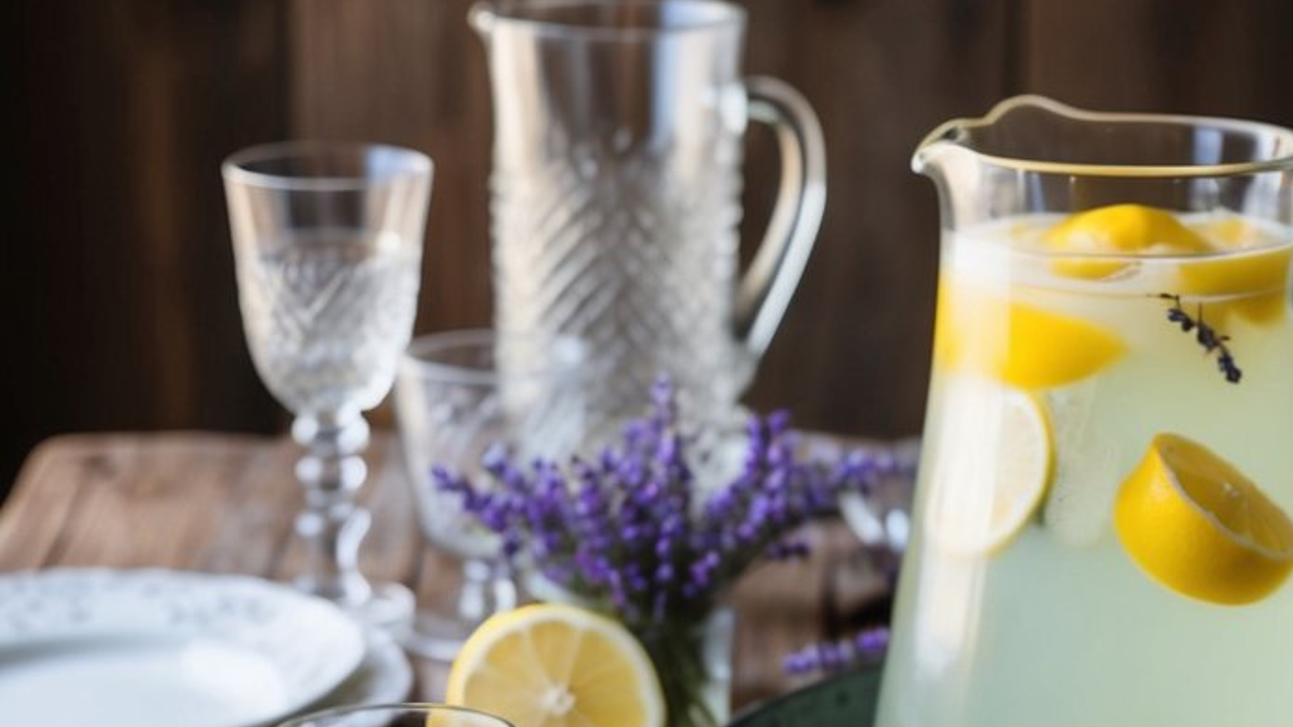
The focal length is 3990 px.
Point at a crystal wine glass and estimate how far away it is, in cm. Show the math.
Position in the image: (332, 326)
Edges: (322, 145), (348, 610)
Apparent size = √((348 − 322)² + (610 − 145)²) = 466 px
True size ≈ 18.6 cm
Distance = focal length × true size / apparent size = 3990 × 18.6 / 466 = 159.3 cm
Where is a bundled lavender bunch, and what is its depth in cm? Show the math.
Position in the image: (665, 530)
Edges: (503, 553), (888, 467)
Apparent size = √((888 − 503)² + (553 − 467)²) = 394 px
True size ≈ 14.5 cm
Distance = focal length × true size / apparent size = 3990 × 14.5 / 394 = 146.8 cm
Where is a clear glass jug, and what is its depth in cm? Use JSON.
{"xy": [1145, 458], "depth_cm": 125.5}
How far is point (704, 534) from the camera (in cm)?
146.7
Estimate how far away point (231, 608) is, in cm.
154.6
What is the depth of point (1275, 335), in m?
1.27
